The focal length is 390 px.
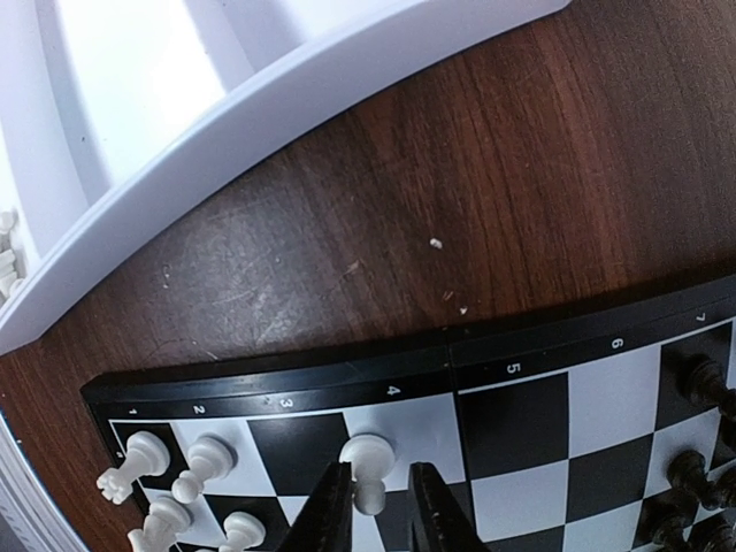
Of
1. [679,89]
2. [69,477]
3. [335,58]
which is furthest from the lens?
[69,477]

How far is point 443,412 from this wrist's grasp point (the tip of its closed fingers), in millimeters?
26

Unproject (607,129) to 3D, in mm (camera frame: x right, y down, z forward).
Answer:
(71, -44, 99)

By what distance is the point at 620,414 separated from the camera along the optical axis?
0.098 meters

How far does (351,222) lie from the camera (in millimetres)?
113

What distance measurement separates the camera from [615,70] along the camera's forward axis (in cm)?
9.5

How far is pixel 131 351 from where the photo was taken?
131 millimetres

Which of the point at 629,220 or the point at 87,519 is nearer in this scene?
the point at 629,220

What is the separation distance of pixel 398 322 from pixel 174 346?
0.267 ft

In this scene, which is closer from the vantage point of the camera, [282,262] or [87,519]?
[282,262]

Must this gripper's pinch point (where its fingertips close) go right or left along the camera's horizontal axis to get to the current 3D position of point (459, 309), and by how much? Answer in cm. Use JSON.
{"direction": "right", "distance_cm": 2.4}

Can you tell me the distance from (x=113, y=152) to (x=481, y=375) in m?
0.141

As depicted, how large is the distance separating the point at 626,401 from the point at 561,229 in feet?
0.186

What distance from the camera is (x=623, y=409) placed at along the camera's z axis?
97 millimetres

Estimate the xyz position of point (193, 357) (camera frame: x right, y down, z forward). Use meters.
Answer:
(-0.064, 0.030, 0.127)

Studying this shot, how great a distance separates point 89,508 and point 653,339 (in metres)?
0.285

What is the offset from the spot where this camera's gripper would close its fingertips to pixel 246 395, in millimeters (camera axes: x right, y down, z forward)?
(-40, -18, 17)

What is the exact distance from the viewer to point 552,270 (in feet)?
0.356

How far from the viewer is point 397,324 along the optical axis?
117 mm

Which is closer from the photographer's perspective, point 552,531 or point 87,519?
point 552,531

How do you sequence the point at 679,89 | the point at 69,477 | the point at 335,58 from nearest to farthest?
the point at 335,58 < the point at 679,89 < the point at 69,477

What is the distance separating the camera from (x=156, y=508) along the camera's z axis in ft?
0.385

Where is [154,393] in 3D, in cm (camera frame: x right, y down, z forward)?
(-7.5, 4.1, 11.4)

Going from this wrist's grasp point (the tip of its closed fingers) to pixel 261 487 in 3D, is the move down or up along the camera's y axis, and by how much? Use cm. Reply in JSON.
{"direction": "down", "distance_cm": 1.8}

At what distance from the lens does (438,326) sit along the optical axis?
0.116 metres

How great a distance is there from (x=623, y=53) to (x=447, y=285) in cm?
9.6

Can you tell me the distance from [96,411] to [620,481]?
195 millimetres
